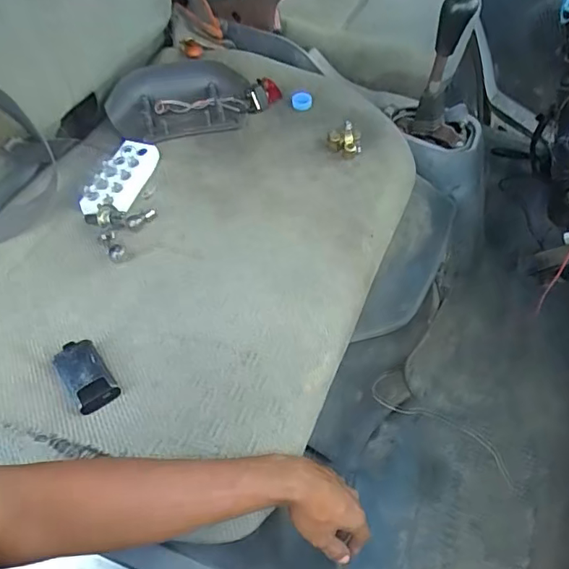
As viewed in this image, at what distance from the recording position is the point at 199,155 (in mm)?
853

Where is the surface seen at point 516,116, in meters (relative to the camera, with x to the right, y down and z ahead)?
(0.786, -0.562, 1.743)

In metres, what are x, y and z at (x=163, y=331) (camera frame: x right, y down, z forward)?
(-0.148, 0.059, 0.626)

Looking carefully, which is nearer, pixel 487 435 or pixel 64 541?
pixel 64 541

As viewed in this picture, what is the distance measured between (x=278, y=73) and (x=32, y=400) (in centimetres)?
79.0

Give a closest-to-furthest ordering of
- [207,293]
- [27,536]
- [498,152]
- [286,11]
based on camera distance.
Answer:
[27,536], [207,293], [286,11], [498,152]

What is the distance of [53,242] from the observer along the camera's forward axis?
0.765 meters

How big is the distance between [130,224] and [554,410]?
861mm

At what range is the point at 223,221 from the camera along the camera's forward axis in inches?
29.38

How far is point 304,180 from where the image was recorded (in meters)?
0.791

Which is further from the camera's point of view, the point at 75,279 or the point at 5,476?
the point at 75,279

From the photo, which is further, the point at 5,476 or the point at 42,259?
the point at 42,259

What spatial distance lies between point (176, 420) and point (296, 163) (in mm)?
454

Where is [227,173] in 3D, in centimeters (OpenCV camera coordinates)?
(-8.8, -17.0, 81.7)

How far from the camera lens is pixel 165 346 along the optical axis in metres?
0.605

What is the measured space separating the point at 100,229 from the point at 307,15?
66.9 centimetres

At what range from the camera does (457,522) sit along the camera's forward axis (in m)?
0.825

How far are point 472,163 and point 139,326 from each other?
2.253ft

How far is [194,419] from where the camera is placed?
55.1 cm

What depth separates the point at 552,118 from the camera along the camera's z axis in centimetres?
132.5

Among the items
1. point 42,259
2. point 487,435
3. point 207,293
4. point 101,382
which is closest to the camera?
point 101,382

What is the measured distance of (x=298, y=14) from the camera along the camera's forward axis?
110.2 centimetres

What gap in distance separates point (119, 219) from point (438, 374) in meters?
0.652
